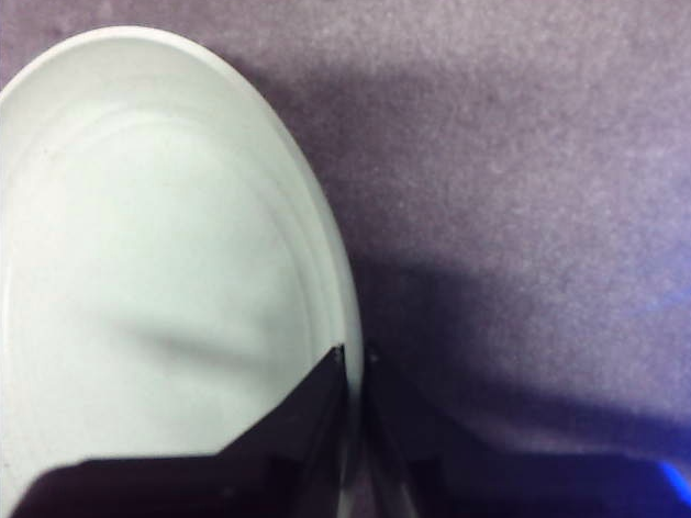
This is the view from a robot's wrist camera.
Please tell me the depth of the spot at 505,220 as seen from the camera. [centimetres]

13.1 centimetres

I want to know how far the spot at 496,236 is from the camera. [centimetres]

13.2 centimetres

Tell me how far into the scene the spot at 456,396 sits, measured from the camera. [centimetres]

13.7 centimetres

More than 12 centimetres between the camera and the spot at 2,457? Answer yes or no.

yes

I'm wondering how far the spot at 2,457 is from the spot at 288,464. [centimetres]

19.6 centimetres

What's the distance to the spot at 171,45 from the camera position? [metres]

0.156 metres

